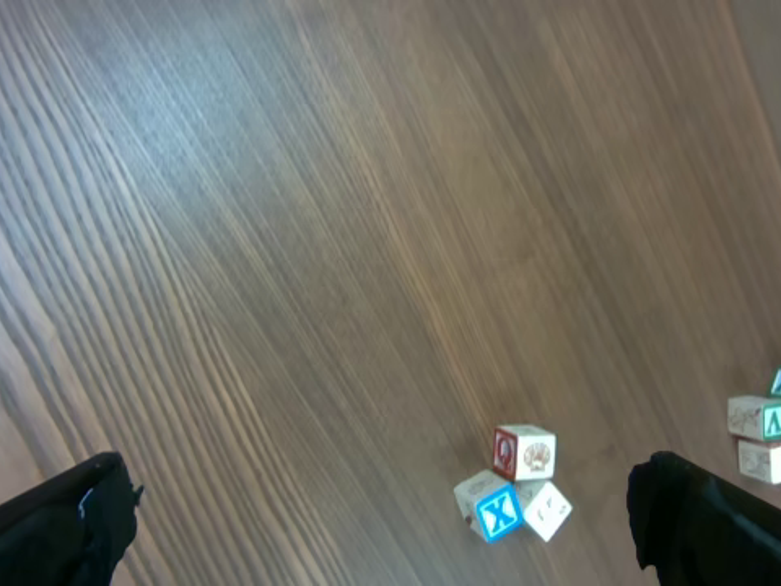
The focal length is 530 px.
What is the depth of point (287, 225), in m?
0.326
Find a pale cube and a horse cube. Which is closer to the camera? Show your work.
Pale cube: at (767, 458), depth ≈ 43.7 cm
Horse cube: at (488, 502), depth ≈ 34.0 cm
Depths: 34.0 < 43.7
Answer: horse cube
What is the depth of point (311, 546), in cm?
33.1
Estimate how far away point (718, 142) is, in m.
0.456
